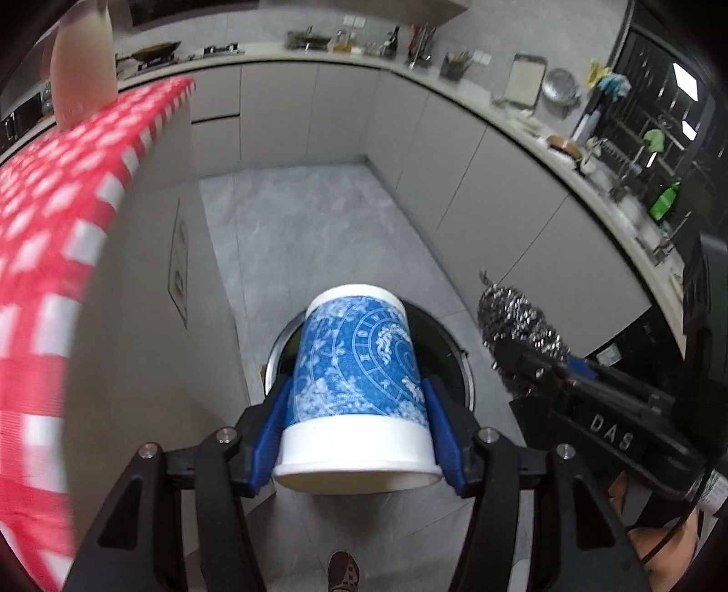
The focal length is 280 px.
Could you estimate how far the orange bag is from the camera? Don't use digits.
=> No orange bag in view
What depth does the camera see the blue-and-white patterned paper cup at? Don't use digits.
=> Ninety-nine millimetres
